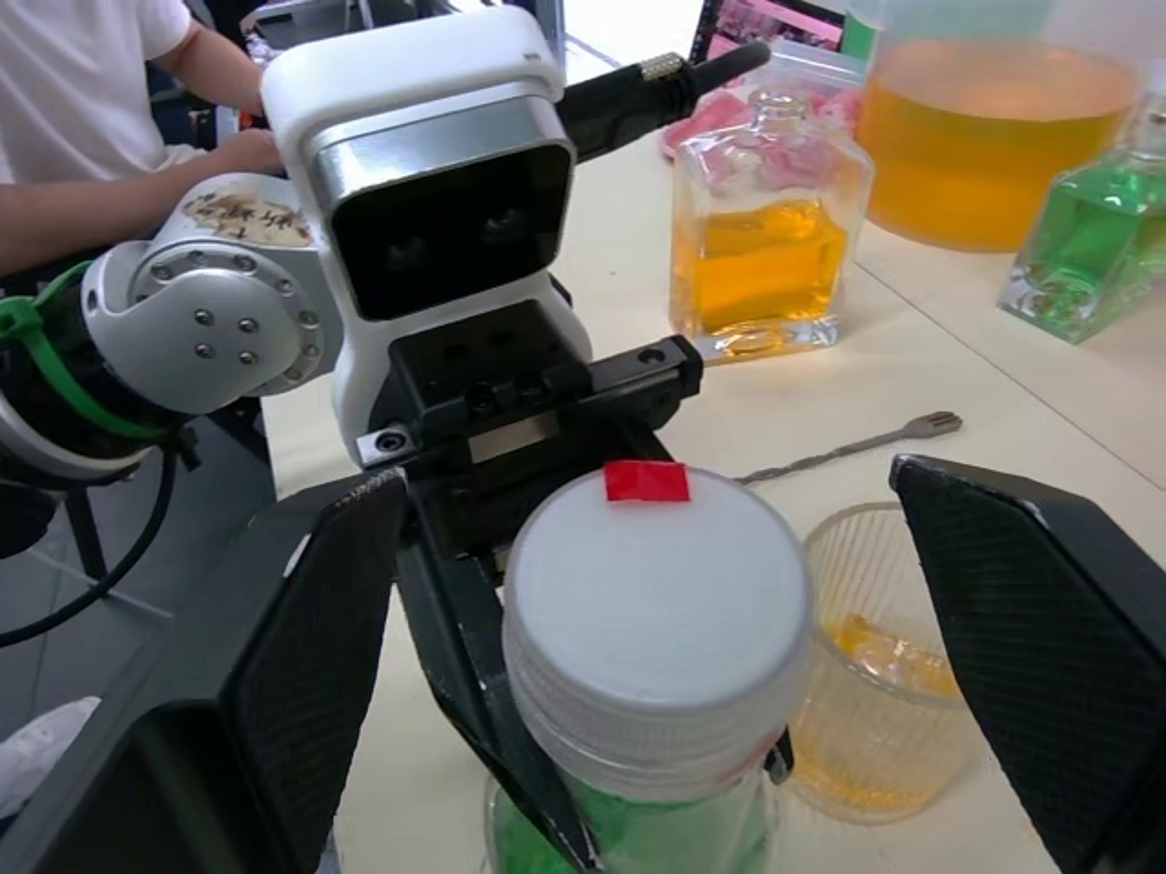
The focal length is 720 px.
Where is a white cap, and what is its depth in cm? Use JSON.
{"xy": [658, 623], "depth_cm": 8.5}
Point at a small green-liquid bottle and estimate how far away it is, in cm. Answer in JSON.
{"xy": [1090, 263], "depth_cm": 40.8}
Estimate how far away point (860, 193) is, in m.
0.366
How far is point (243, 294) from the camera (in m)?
0.204
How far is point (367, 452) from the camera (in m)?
0.140
